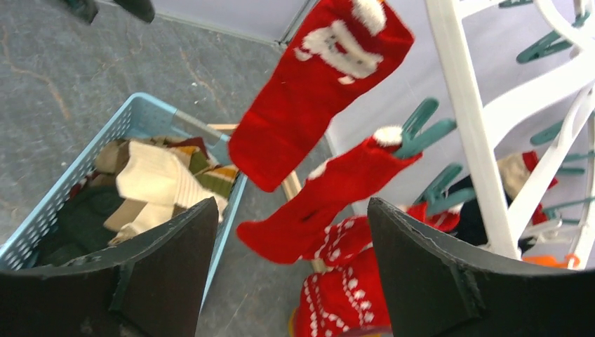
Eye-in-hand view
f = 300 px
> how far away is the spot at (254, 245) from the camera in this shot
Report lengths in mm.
I'd estimate 344 mm.
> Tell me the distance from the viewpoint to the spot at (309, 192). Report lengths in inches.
That's 9.6 in.
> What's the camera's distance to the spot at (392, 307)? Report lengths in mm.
115 mm.
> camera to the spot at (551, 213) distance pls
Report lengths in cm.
Estimated at 42.2 cm.
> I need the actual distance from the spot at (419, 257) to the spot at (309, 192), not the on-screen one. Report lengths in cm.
Around 15.6 cm, point to point.
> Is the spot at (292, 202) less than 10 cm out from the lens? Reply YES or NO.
NO
